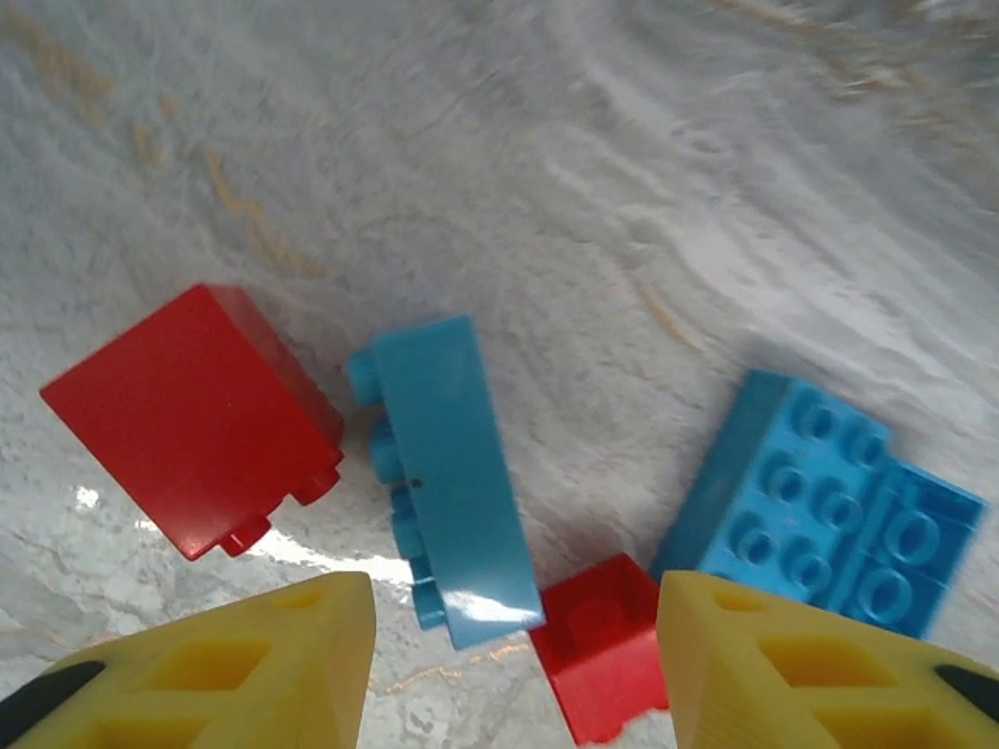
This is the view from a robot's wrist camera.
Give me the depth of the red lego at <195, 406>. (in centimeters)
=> 10.4 cm
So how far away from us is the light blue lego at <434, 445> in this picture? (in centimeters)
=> 11.4 cm
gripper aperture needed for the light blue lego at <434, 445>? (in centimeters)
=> 2.4 cm
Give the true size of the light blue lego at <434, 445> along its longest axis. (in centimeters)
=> 6.3 cm
